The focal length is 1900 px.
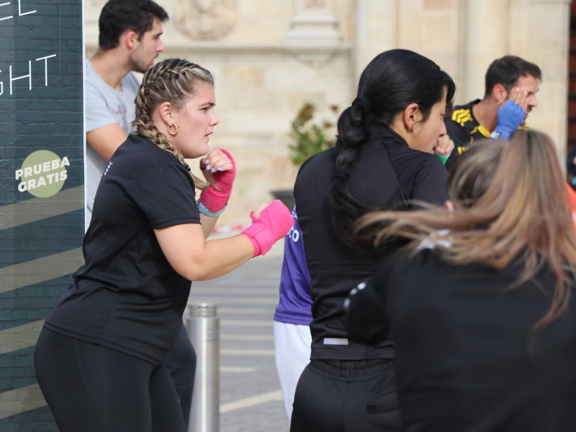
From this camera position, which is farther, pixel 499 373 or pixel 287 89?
pixel 287 89

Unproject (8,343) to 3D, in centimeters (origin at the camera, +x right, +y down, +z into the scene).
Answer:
(-109, 50, 742)

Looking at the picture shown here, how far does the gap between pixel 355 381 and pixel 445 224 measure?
1.21 m

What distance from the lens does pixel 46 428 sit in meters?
7.56

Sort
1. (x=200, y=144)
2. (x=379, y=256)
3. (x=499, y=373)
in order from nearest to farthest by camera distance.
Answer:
(x=499, y=373) < (x=379, y=256) < (x=200, y=144)

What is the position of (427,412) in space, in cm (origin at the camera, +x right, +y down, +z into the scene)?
(27, 39, 374)

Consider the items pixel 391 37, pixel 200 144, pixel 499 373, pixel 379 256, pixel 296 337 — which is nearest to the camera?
pixel 499 373

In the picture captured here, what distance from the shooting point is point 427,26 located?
105 feet

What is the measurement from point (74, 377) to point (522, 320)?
2.35 metres

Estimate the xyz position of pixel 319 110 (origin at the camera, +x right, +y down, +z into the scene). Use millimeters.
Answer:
(542, -1815, 32567)

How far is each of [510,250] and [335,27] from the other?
96.0 feet

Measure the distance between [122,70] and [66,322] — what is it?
3021 millimetres

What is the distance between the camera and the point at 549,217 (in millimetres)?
3640

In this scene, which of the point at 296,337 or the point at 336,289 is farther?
the point at 296,337

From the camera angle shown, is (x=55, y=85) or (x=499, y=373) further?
(x=55, y=85)

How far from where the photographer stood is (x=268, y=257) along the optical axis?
93.7 feet

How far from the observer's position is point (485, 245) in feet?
11.9

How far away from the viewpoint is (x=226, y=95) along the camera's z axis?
1295 inches

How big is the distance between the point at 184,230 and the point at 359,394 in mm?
818

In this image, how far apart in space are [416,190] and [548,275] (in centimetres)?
132

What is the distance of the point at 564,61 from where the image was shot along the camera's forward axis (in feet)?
103

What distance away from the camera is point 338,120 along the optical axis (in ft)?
16.9

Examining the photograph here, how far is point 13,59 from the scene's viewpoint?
7.30 m
